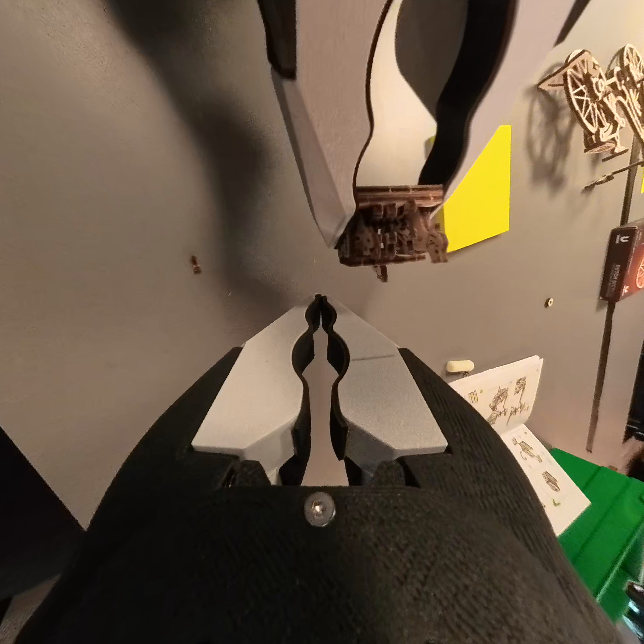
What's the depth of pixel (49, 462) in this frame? 121mm
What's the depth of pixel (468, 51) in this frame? 80mm
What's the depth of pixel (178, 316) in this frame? 133mm
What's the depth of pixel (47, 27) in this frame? 94mm
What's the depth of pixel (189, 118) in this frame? 118mm
